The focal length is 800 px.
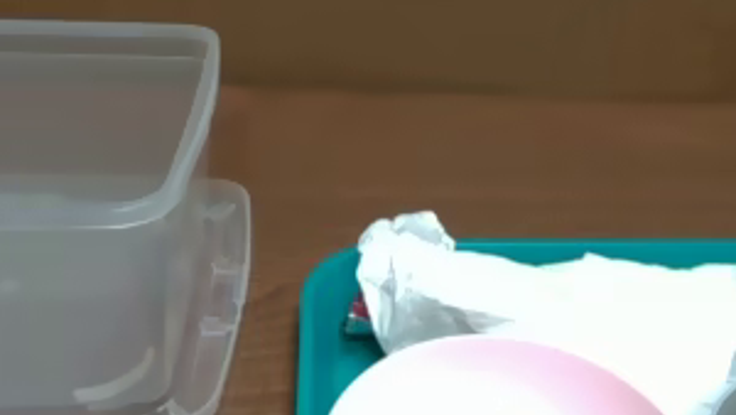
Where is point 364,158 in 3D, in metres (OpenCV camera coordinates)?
(-0.002, -0.032, 0.519)

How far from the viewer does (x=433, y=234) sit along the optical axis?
1.238 ft

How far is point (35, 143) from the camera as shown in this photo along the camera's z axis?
44.1cm

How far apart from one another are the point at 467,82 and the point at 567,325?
12.83 inches

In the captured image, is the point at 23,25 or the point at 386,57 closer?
the point at 23,25

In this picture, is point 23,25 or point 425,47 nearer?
point 23,25

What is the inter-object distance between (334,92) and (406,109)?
0.059m

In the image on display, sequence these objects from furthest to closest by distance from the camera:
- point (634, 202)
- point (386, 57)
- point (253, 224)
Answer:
point (386, 57) → point (634, 202) → point (253, 224)

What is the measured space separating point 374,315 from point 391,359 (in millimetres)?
54

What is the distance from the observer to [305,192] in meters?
0.480

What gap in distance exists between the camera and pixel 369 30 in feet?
1.945

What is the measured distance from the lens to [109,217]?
0.261 m

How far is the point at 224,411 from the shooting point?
0.329 m

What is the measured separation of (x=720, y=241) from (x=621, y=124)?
0.588 ft

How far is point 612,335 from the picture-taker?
324 mm

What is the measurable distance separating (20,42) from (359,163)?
209 millimetres

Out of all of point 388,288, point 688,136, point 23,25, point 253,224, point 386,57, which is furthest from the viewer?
point 386,57

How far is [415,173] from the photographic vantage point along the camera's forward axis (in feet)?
1.659

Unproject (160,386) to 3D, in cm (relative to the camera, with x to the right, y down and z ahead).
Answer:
(-8.3, 7.2, 32.1)

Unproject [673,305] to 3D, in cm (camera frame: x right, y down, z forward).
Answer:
(13.0, 4.2, 33.6)

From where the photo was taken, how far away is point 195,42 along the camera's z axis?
401 millimetres

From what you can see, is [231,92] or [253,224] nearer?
[253,224]

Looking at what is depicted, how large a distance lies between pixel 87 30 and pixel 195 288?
14.6 cm
